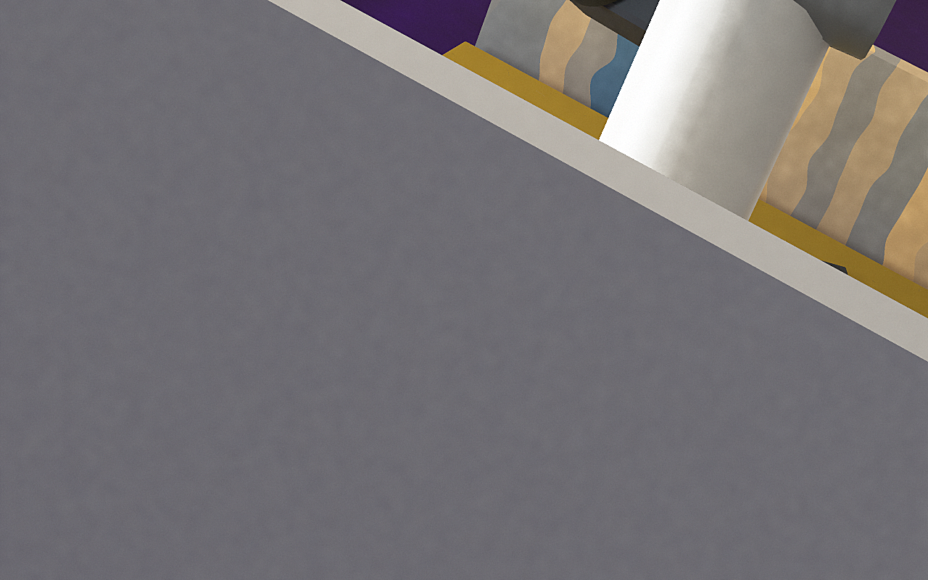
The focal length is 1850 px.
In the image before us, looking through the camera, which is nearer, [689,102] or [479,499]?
[479,499]

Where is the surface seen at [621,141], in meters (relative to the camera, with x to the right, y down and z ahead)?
(0.055, -0.052, 0.648)

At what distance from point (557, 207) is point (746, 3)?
183 millimetres

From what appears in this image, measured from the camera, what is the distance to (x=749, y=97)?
63.1 centimetres

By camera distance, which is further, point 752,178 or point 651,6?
point 651,6

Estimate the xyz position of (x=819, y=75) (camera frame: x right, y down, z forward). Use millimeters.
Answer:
(293, -177, 1530)

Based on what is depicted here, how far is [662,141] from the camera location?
63.7 centimetres

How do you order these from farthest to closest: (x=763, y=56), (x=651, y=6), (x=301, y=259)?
(x=651, y=6)
(x=763, y=56)
(x=301, y=259)

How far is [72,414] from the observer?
579mm

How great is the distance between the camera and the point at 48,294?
0.56 m

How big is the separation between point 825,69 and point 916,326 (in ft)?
3.62

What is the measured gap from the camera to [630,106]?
0.65m

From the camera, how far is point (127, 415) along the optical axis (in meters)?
0.57

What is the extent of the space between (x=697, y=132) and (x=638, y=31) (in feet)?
0.82

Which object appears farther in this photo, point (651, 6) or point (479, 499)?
point (651, 6)

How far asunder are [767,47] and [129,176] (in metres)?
0.23

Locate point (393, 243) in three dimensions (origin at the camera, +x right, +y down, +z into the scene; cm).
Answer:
(-1.9, -1.2, 49.9)

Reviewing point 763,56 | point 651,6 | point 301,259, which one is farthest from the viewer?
point 651,6

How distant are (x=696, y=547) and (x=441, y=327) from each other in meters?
0.09

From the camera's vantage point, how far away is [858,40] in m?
0.63

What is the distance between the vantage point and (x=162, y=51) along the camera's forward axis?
509 mm

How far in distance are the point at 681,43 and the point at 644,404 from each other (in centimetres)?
19.2

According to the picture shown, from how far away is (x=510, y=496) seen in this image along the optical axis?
51.4 cm
